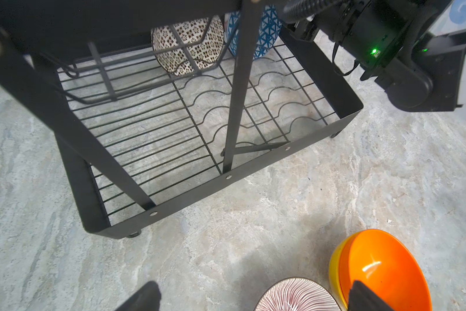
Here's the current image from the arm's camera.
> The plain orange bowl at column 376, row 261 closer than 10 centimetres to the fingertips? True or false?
False
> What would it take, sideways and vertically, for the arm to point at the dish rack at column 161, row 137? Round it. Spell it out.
Left by fourteen centimetres and up by zero centimetres
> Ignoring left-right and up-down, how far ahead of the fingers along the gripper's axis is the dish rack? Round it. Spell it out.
Twenty-five centimetres
